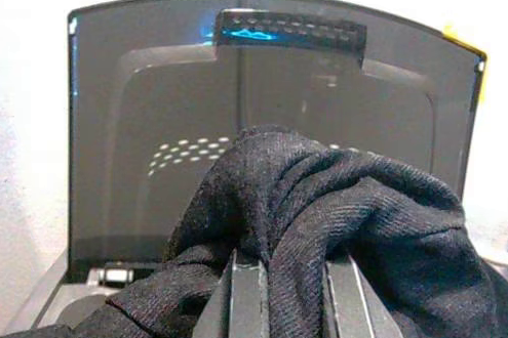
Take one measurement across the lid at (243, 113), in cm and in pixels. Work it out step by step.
True size ≈ 39.8 cm
Edges: (71, 142), (481, 74)
Apparent size = √((481 - 71)² + (142 - 74)²) = 416 px
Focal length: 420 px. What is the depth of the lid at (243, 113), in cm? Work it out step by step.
Distance = focal length × true size / apparent size = 420 × 39.8 / 416 = 40.2 cm
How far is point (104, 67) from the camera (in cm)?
36.4
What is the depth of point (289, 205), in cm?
9.1
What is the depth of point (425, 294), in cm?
9.5
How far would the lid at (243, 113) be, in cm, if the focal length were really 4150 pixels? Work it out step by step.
Distance = focal length × true size / apparent size = 4150 × 39.8 / 416 = 397.0 cm
